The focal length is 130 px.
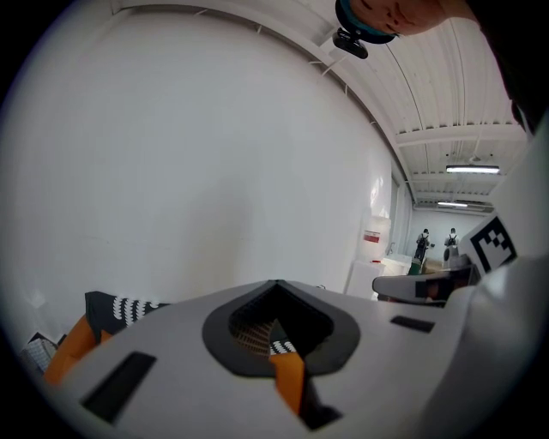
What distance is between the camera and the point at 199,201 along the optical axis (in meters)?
0.499

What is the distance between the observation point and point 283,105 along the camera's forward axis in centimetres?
62.7

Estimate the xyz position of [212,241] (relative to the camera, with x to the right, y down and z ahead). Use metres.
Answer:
(-0.273, 0.097, 0.540)

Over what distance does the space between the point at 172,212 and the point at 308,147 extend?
2.665ft

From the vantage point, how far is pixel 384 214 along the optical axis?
1511 mm

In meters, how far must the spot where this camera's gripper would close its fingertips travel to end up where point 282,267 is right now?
0.666

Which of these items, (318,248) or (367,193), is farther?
(367,193)

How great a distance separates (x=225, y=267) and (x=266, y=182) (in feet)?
1.518

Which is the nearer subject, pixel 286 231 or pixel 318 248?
pixel 286 231

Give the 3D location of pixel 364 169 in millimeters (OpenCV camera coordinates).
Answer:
(932, -515, 1114)

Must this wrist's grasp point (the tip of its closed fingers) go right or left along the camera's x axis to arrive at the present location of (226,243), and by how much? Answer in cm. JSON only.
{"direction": "left", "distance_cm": 22.4}

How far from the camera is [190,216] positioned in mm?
488

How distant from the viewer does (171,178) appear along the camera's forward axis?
43.3 cm

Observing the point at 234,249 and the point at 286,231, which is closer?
the point at 234,249

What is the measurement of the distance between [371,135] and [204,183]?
1860 mm

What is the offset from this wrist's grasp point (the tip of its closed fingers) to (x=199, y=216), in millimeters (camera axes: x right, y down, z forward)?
(-323, -67, 395)

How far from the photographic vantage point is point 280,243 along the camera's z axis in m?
0.706

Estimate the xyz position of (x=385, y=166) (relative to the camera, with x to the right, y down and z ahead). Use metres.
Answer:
(1.639, -0.777, 1.469)

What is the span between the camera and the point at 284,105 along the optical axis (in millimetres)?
628

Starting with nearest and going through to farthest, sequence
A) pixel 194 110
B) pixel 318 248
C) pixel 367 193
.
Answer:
pixel 194 110 → pixel 318 248 → pixel 367 193

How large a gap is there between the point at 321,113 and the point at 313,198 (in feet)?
2.190

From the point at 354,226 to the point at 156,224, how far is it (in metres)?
1.390

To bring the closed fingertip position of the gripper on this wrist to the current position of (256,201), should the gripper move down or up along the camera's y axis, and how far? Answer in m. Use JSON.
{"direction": "up", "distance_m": 0.144}

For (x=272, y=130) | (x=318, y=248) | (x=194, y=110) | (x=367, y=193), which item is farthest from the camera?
(x=367, y=193)

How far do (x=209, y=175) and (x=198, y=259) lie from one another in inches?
14.67

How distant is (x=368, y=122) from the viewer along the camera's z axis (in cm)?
117.8

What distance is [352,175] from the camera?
100.3 cm
